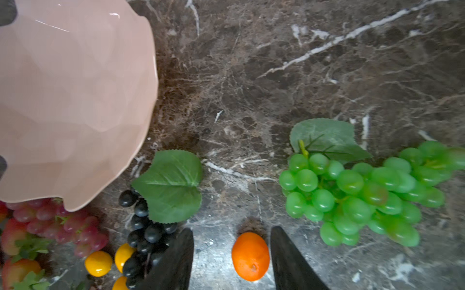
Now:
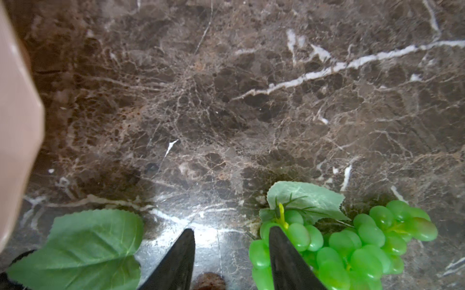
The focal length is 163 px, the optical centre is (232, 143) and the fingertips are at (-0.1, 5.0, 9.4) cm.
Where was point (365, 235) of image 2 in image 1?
[390, 165]
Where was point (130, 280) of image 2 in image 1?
[195, 200]
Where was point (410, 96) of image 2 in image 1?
[414, 48]
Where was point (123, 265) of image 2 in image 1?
[190, 190]
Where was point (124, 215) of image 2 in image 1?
[191, 156]
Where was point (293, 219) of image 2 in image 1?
[315, 153]
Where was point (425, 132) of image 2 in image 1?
[442, 75]
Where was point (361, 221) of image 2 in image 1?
[388, 160]
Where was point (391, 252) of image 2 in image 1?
[425, 183]
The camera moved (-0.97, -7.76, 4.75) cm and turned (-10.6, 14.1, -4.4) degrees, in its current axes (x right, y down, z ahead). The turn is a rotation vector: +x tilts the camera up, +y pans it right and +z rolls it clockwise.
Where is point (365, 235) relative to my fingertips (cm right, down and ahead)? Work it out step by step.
Match in image 1: (390, 165)
Lens distortion: small
Without the rotation = (390, 165) rotated by (10.6, -14.1, 4.4) degrees = (324, 142)
Parallax in y = 142 - 235 = -93 px
Pixels from centre = 142 - 143 = -1 px
Depth = (focal length · move down - pixels from centre · move ahead) / parallax = (163 · (-7.76) - (-1) · 4.75) / (-93) = (-1264.88 - (-4.75)) / (-93) = -1260.13 / (-93) = 13.5 cm
Right of the camera ≈ 11.1 cm
Down from the camera ≈ 7.1 cm
Offset = (right, down, depth) - fingertips = (11.1, 7.1, 13.5) - (-0.1, 5.0, 9.4) = (11.2, 2.1, 4.1) cm
If I closed now, would that point be between the fingertips? no
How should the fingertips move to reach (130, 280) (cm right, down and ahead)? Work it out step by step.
Match in image 1: (195, 200)
Lens distortion: small
Without the rotation = (195, 200) rotated by (10.6, -14.1, 4.4) degrees = (149, 167)
Parallax in y = 167 - 280 = -113 px
Pixels from centre = 167 - 143 = 24 px
Depth = (focal length · move down - pixels from centre · move ahead) / parallax = (163 · (-7.76) - 24 · 4.75) / (-113) = (-1264.88 - 114) / (-113) = -1378.88 / (-113) = 12.2 cm
Right of the camera ≈ -7.7 cm
Down from the camera ≈ 9.7 cm
Offset = (right, down, depth) - fingertips = (-7.7, 9.7, 12.2) - (-0.1, 5.0, 9.4) = (-7.6, 4.7, 2.8) cm
If I closed now, would that point be between the fingertips? no
